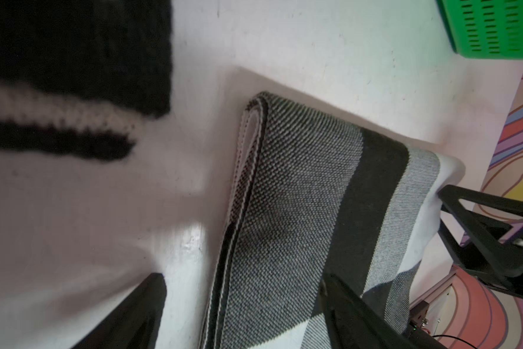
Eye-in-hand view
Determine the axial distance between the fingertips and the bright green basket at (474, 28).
Counting only the direction the gripper points, the bright green basket at (474, 28) is ahead of the jaw tips by 14.5 cm.
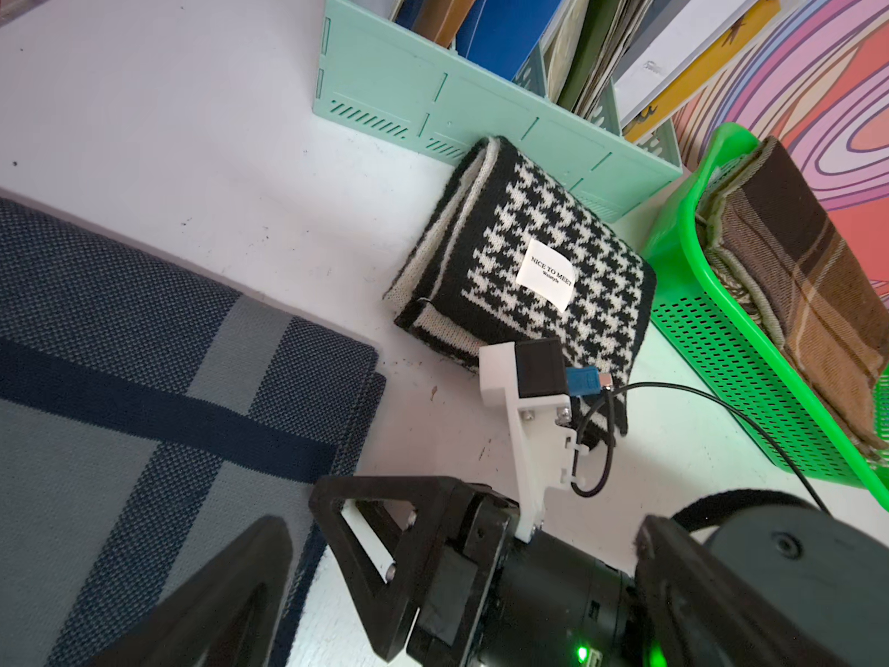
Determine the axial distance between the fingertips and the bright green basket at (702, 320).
Counting only the direction the gripper points, the bright green basket at (702, 320) is ahead of the jaw tips by 25.9 cm.
